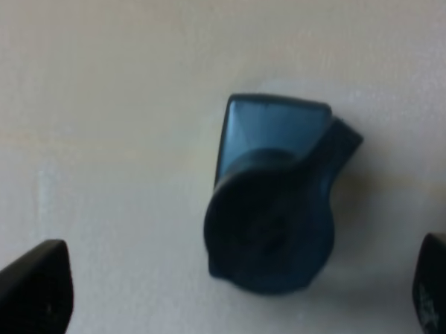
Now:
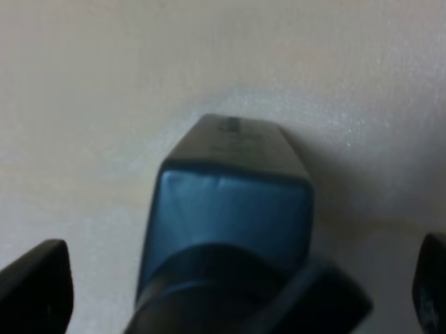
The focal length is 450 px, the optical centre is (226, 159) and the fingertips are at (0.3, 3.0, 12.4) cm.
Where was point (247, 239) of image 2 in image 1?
[288, 144]
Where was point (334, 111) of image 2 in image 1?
[350, 90]
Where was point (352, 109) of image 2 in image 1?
[364, 87]
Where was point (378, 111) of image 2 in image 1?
[386, 88]
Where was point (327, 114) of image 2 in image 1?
[343, 93]
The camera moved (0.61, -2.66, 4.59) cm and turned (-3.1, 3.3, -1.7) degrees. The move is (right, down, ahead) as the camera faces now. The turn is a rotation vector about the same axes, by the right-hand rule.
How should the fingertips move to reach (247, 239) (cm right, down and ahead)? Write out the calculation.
Same point in image 1: (288, 144)
Lens distortion: small
Without the rotation = (288, 144) rotated by (3.1, -3.3, 1.7) degrees = (263, 121)
Parallax in y = 121 − 239 = -118 px
Pixels from centre = 121 − 159 = -38 px
Depth = (focal length × move down − pixels from centre × move ahead) / parallax = (450 × (-2.66) − (-38) × 4.59) / (-118) = (-1197 − (-174.42)) / (-118) = -1022.58 / (-118) = 8.7 cm
Right of the camera = (x − centre x) × depth / focal length = (247 − 226) × 8.7 / 450 = 0.4 cm
Down from the camera = (y − centre y) × depth / focal length = (239 − 159) × 8.7 / 450 = 1.5 cm
Offset = (right, down, depth) − fingertips = (0.4, 1.5, 8.7) − (0.3, 3.0, 12.4) = (0.1, -1.5, -3.7) cm
Between the fingers? no
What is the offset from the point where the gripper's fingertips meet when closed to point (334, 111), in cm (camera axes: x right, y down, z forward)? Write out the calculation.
Same point in image 1: (350, 90)
Lens distortion: small
Without the rotation = (350, 90) rotated by (3.1, -3.3, 1.7) degrees = (326, 69)
Parallax in y = 69 − 111 = -42 px
Pixels from centre = 69 − 159 = -90 px
Depth = (focal length × move down − pixels from centre × move ahead) / parallax = (450 × (-2.66) − (-90) × 4.59) / (-42) = (-1197 − (-413.1)) / (-42) = -783.9 / (-42) = 18.7 cm
Right of the camera = (x − centre x) × depth / focal length = (334 − 226) × 18.7 / 450 = 4.5 cm
Down from the camera = (y − centre y) × depth / focal length = (111 − 159) × 18.7 / 450 = -2.0 cm
Offset = (right, down, depth) − fingertips = (4.5, -2.0, 18.7) − (0.3, 3.0, 12.4) = (4.2, -5.0, 6.3) cm
Between the fingers? no
